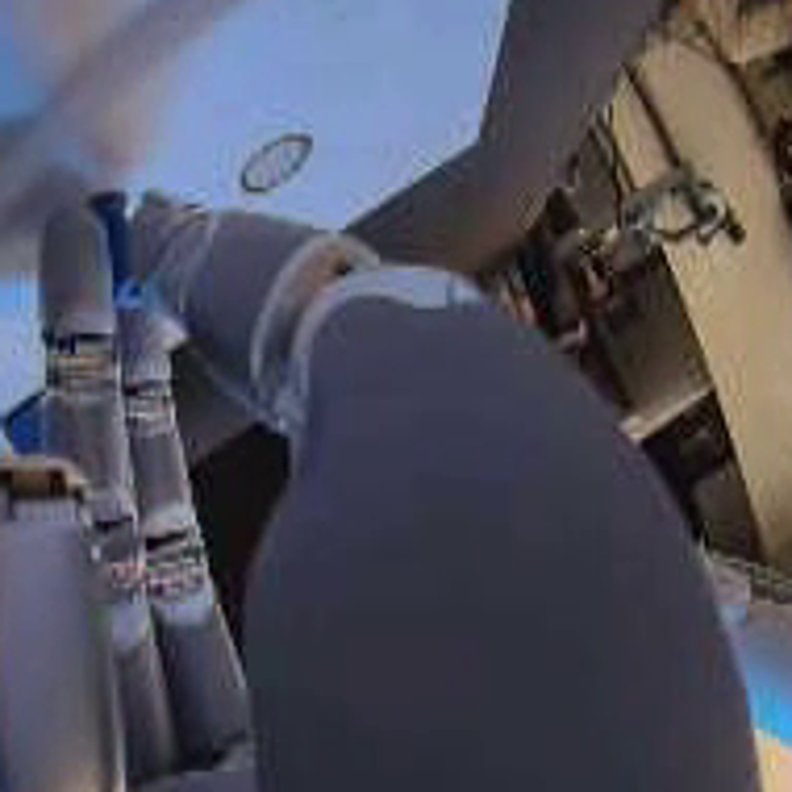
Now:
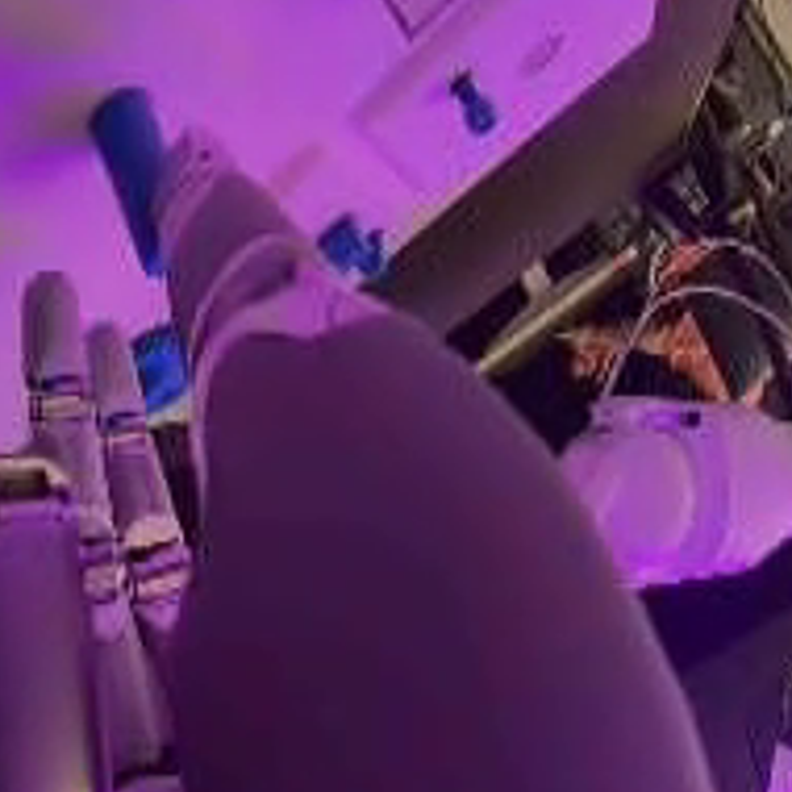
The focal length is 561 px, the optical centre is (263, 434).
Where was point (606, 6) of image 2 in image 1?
[405, 91]
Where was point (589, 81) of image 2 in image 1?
[383, 193]
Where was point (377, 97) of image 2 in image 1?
out of view
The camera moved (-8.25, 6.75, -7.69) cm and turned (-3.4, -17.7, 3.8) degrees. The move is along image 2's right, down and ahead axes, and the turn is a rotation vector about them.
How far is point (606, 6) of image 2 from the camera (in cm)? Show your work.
Same point in image 1: (405, 91)
Lens distortion: too large to triangulate
Depth by eye ≈ 21.4 cm
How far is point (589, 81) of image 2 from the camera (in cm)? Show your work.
Same point in image 1: (383, 193)
Lens distortion: too large to triangulate
Depth by eye ≈ 28.0 cm
